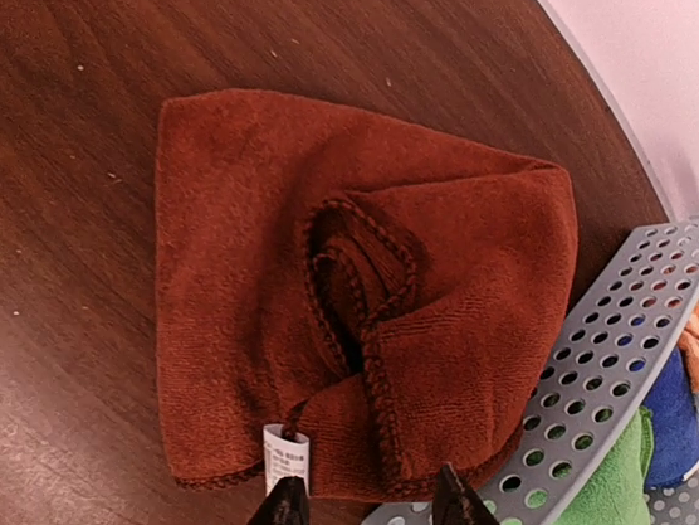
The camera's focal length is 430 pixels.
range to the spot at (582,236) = 0.24 m.
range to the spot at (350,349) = 0.15 m.
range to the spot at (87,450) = 0.14 m.
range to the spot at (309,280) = 0.15 m.
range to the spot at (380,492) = 0.12 m.
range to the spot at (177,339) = 0.14 m.
